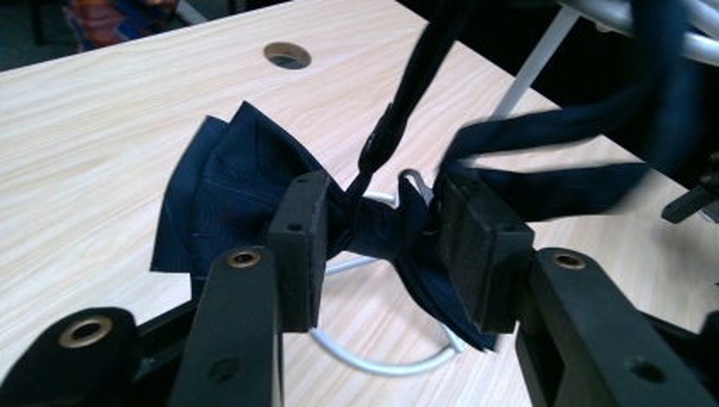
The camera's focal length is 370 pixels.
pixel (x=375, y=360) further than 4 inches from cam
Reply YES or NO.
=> YES.
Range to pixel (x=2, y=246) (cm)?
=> 20.3 centimeters.
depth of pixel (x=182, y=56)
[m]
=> 0.342 meters.
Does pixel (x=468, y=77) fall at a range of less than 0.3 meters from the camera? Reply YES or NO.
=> NO.
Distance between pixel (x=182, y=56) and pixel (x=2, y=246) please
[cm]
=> 21.5 centimeters.
